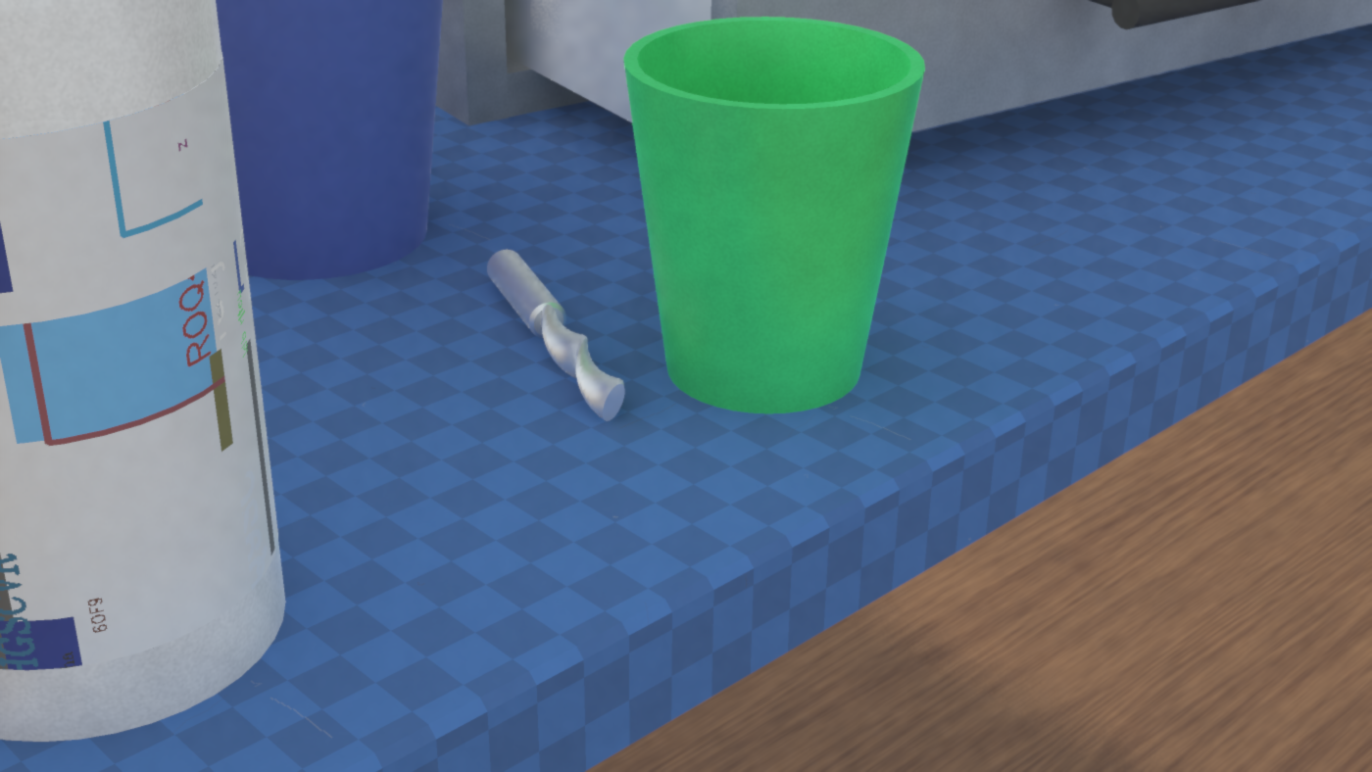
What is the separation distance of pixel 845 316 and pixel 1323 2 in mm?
304

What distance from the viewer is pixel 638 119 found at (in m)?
0.382

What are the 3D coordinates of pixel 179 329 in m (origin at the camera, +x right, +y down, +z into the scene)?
(-0.080, -0.009, 0.280)

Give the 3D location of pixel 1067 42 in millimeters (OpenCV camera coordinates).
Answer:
(118, -106, 545)

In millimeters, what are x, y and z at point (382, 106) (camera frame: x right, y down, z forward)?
(-77, -71, 448)

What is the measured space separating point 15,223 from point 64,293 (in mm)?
13

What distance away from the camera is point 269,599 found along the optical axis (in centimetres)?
32.1

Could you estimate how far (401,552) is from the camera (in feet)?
1.153

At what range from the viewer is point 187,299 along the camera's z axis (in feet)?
0.918

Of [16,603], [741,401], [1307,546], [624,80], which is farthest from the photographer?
[1307,546]

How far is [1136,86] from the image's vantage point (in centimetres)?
61.5

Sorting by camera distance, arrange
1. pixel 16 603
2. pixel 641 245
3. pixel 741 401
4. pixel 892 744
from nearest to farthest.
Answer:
1. pixel 16 603
2. pixel 741 401
3. pixel 641 245
4. pixel 892 744

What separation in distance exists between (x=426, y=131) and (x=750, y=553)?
0.175m

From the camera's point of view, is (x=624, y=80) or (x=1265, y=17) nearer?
(x=624, y=80)

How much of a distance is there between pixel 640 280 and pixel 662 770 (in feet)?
2.842

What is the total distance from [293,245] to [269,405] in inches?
2.70

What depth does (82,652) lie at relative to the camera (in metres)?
0.292

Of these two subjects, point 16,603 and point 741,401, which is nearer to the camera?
point 16,603

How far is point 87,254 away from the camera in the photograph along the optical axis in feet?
0.865

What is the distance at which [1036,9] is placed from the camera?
0.531 metres

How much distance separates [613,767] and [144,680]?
1.007 meters

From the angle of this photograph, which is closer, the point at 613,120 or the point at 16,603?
the point at 16,603

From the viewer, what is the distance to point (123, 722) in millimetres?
301
